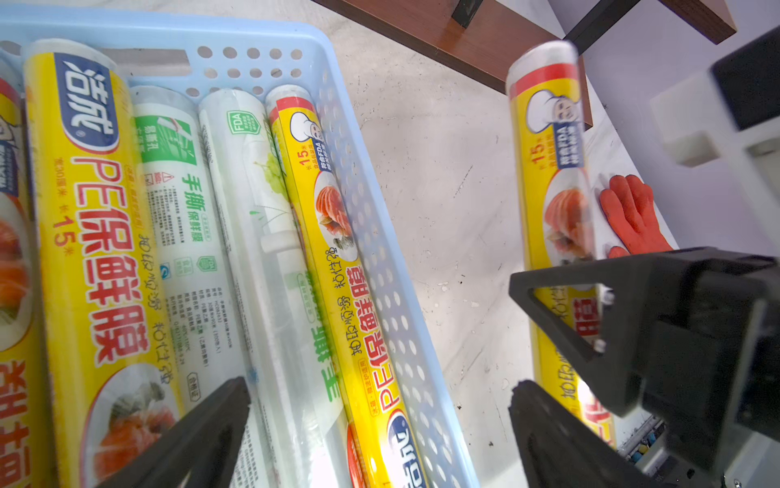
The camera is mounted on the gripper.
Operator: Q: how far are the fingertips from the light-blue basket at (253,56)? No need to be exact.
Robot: 9 in
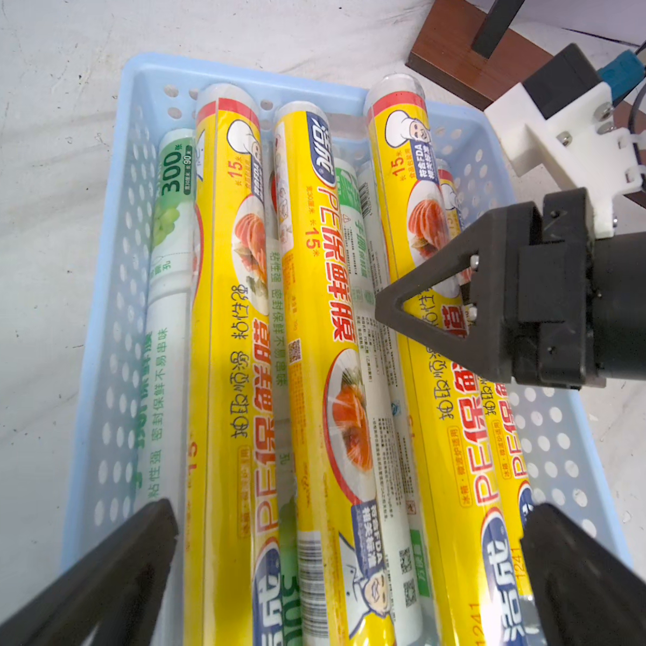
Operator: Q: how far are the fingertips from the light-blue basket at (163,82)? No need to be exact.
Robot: 10 in
